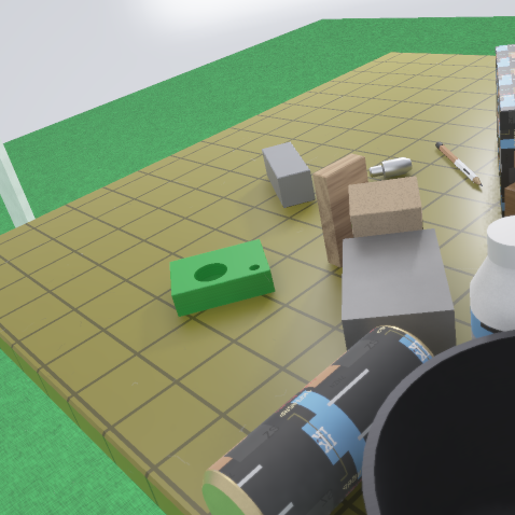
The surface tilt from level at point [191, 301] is 90°.
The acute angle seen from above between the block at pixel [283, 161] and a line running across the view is 80°.
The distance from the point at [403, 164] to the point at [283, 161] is 5 in.
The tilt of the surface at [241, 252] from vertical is 90°.
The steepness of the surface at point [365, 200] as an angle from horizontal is 14°.
